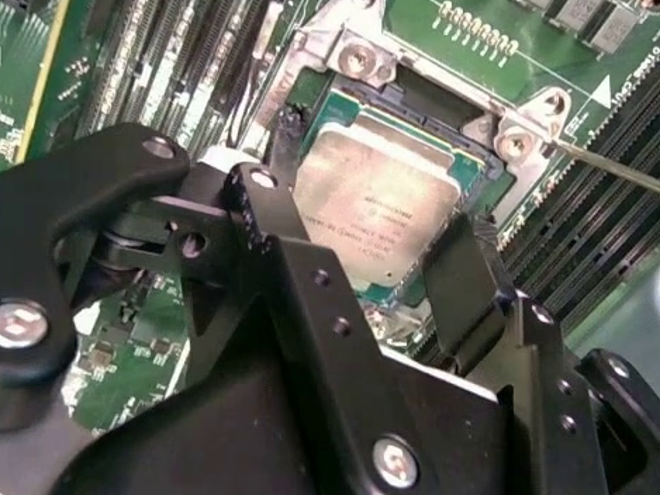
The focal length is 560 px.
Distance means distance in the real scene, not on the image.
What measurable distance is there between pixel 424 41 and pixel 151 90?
0.221 feet

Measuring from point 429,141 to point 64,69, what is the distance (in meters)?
0.084

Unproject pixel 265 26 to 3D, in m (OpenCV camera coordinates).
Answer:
(-0.015, -0.052, 0.128)

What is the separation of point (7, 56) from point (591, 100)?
5.71 inches

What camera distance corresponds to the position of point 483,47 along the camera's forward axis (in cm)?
13.2

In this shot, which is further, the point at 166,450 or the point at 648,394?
the point at 648,394

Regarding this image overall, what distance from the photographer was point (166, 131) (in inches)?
5.55

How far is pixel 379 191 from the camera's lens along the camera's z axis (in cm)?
14.4

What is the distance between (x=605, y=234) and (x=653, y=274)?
26mm

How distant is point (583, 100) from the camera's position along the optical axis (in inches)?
5.48

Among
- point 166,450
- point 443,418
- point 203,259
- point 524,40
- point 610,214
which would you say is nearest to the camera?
point 166,450

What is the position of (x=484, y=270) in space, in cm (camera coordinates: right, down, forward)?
(3.6, 0.5, 13.1)

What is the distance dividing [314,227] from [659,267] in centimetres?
10.8

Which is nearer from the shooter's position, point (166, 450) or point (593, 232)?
point (166, 450)

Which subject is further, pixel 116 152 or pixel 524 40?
pixel 524 40

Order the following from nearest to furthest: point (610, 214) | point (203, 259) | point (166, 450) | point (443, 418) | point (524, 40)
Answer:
point (166, 450)
point (443, 418)
point (203, 259)
point (524, 40)
point (610, 214)

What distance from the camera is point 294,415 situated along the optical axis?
7.1 centimetres

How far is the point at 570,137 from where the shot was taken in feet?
0.475

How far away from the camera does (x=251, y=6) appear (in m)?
0.125

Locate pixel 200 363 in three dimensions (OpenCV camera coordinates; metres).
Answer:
(-0.023, 0.021, 0.101)

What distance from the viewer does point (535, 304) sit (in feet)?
0.401

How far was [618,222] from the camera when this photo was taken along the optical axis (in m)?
0.158

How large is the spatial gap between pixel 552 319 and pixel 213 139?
0.092 meters
